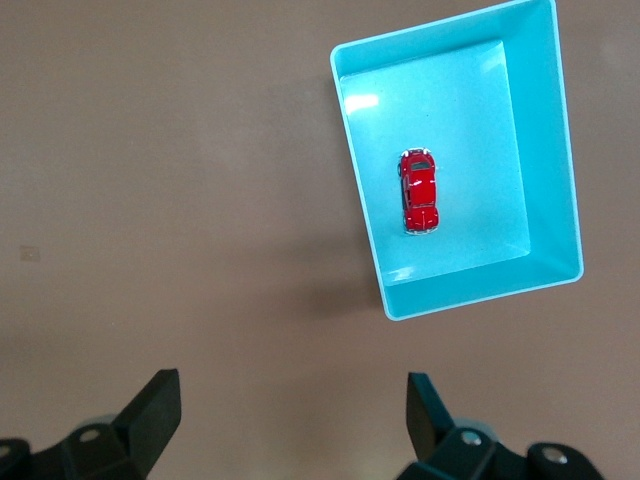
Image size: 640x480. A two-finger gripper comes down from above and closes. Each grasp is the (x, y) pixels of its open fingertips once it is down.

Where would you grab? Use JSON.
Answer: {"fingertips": [[395, 195], [438, 190]]}

